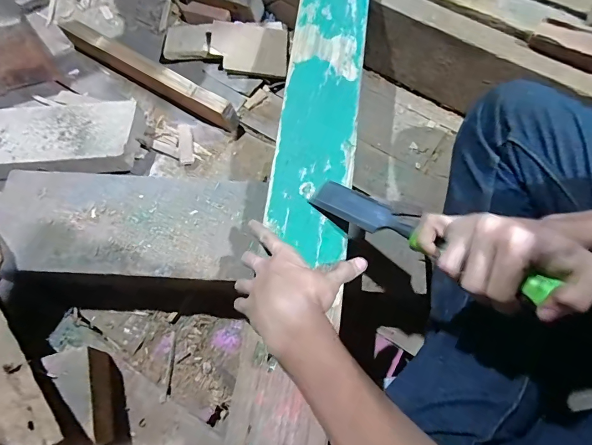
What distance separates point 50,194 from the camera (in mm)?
499

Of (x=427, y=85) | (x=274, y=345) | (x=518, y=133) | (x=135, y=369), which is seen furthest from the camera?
(x=427, y=85)

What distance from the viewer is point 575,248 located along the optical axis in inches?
10.29

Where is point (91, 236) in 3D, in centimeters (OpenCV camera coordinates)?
(-26.8, 1.8, 47.4)

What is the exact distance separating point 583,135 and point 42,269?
0.671 meters

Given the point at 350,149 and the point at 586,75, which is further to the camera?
the point at 586,75

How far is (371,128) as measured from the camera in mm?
648

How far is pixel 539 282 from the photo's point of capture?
27.3 centimetres

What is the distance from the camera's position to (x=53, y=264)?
456 mm

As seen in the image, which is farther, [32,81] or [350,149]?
[32,81]

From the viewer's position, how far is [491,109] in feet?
1.518

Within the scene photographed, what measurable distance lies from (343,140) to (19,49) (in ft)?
1.981

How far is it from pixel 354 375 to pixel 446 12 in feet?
1.983

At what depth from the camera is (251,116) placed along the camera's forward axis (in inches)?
26.08

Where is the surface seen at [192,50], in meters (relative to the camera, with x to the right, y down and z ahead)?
(-0.195, -0.325, 0.685)

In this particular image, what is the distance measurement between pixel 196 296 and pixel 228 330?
0.066 meters

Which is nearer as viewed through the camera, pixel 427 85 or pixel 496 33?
pixel 496 33

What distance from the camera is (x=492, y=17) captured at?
0.592m

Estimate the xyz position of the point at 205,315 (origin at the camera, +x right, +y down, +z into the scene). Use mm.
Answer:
(-128, 132, 514)

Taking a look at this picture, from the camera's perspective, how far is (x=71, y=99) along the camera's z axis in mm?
671

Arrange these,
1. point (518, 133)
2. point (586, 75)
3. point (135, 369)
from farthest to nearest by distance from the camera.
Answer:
point (586, 75) > point (135, 369) > point (518, 133)

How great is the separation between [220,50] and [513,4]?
20.12 inches

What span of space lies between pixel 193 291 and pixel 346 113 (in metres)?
0.316
